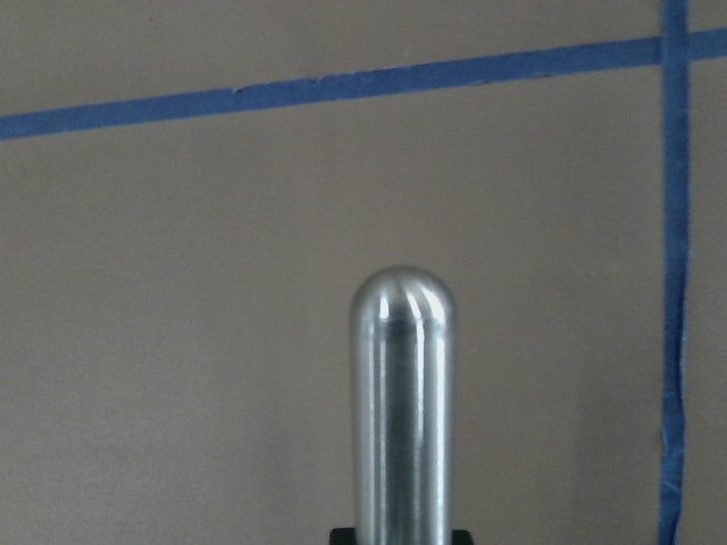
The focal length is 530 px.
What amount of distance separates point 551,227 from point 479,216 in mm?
28

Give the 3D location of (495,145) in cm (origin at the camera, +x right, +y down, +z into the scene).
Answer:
(5.1, -5.0, 20.5)

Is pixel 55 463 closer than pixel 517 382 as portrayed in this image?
No

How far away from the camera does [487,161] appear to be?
206 millimetres

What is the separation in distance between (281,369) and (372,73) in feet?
0.43

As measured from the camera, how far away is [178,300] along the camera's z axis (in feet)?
0.76

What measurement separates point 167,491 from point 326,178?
0.17 metres

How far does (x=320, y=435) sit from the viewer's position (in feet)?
0.79

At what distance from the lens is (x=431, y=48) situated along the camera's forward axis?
199 mm

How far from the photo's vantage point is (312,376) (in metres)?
0.23

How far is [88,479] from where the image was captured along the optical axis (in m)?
0.26

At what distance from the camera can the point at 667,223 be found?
0.672 ft

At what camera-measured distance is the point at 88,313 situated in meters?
0.24

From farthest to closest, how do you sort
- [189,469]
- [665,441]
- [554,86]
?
1. [189,469]
2. [665,441]
3. [554,86]

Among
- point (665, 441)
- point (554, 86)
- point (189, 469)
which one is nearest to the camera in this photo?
point (554, 86)

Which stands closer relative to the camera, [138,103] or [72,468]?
[138,103]

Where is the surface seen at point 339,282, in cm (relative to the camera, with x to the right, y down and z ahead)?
(-1.1, 0.3, 22.3)

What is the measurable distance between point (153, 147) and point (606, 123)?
179mm

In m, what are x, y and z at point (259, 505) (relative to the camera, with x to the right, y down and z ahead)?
(-0.050, 0.110, 0.252)

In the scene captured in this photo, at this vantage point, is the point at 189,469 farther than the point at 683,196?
Yes

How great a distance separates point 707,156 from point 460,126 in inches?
3.66

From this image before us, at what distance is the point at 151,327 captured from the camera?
0.775ft

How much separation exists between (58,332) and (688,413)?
0.28m
